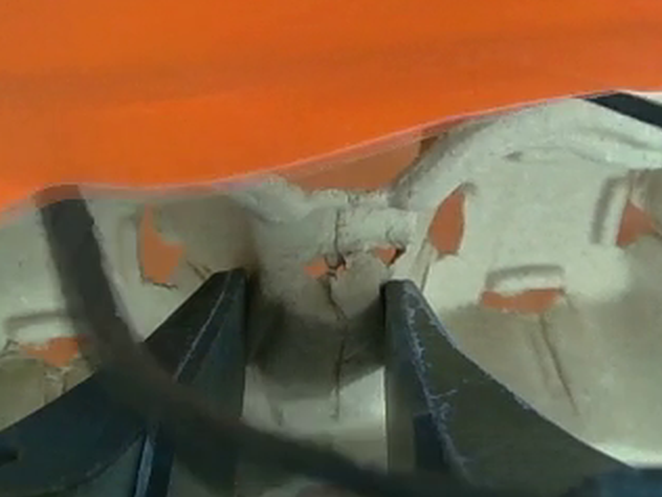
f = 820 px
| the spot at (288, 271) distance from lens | 5.6 inches |
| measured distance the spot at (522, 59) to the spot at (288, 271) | 2.2 inches |
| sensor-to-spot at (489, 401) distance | 3.5 inches |
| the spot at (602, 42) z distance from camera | 5.9 inches |
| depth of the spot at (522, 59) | 5.6 inches |
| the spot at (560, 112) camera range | 5.2 inches |
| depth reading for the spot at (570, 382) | 7.7 inches |
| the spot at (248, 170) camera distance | 4.5 inches |
